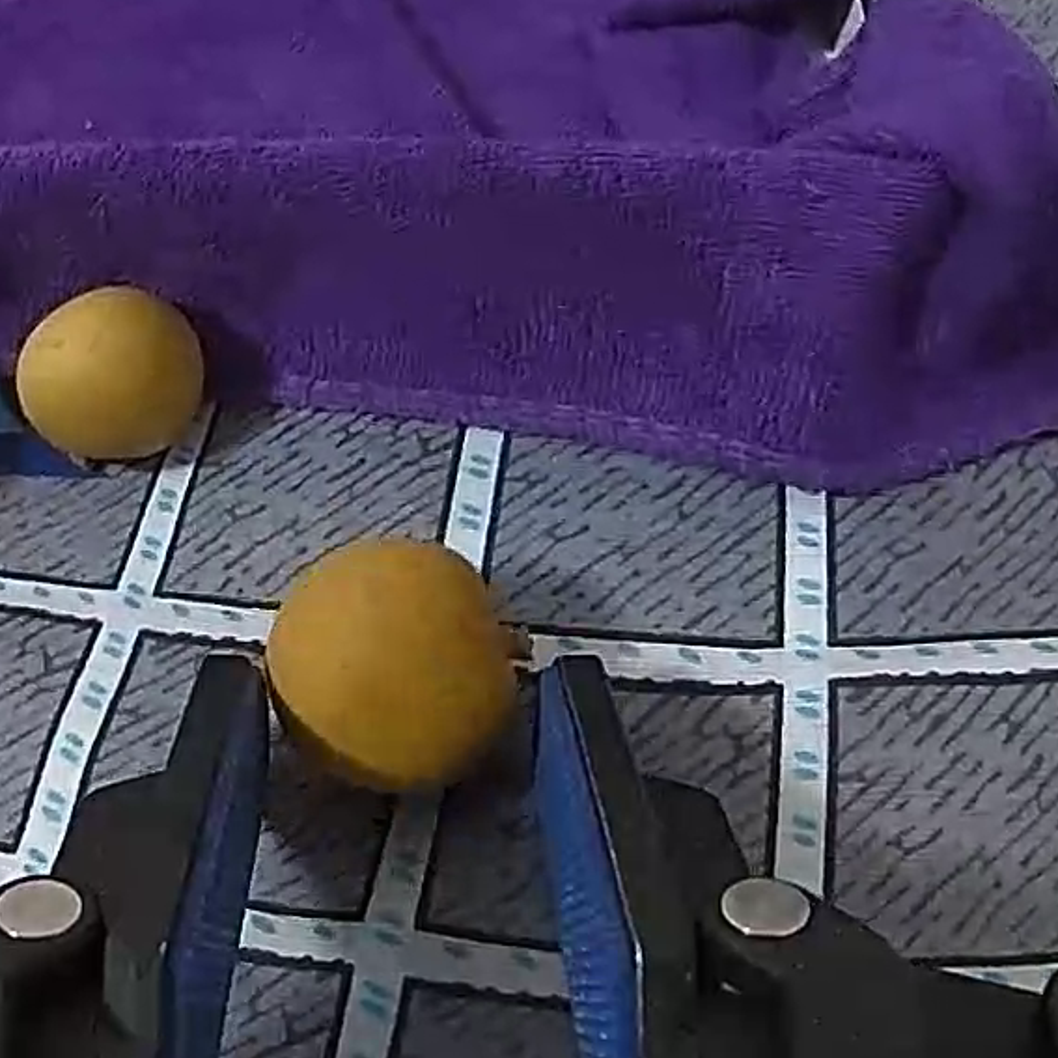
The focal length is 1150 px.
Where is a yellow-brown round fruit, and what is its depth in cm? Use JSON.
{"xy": [390, 661], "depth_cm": 11.5}
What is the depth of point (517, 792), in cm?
11.9
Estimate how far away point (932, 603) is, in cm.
12.5
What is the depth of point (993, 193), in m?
0.123
